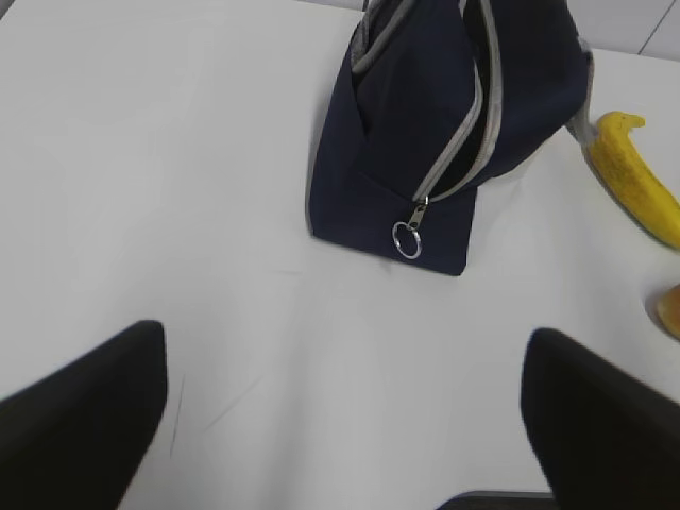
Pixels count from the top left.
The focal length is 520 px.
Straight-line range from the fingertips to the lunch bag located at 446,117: 242 mm.
